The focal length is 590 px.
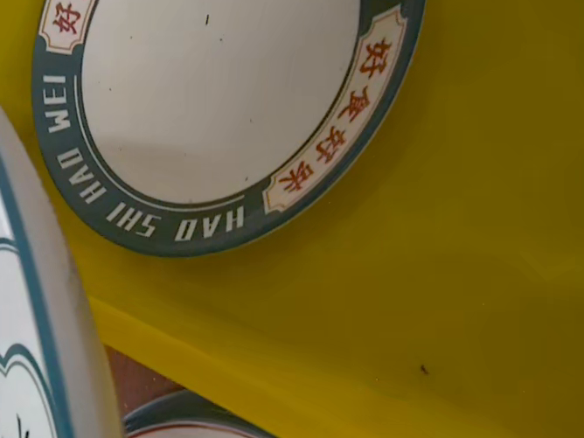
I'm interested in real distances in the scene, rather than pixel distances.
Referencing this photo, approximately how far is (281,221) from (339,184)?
35mm

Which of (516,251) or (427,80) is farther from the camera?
(427,80)

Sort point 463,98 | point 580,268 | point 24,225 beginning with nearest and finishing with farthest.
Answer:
point 24,225
point 580,268
point 463,98

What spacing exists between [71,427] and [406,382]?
204mm

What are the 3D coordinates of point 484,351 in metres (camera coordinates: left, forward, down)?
(-0.069, 0.243, 0.049)

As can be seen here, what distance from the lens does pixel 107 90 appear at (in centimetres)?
30.8

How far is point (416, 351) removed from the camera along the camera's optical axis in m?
0.250

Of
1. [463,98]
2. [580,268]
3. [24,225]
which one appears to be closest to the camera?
[24,225]

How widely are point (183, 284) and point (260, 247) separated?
42 mm

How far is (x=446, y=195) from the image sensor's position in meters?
0.257

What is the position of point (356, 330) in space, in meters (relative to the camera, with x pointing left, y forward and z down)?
(-0.024, 0.258, 0.045)

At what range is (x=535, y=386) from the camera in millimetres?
236

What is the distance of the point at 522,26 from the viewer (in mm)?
260

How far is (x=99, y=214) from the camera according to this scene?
0.283m

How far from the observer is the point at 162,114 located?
0.975 ft

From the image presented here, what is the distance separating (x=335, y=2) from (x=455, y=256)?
0.112 metres

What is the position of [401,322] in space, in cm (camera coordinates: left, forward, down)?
(-4.1, 25.4, 4.1)

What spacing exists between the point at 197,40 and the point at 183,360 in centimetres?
16.8

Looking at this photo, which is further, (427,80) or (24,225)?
(427,80)

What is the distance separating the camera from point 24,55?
0.318 metres

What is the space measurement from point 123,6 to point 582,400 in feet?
0.868

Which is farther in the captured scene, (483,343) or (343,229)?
(343,229)

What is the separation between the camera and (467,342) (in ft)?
0.804
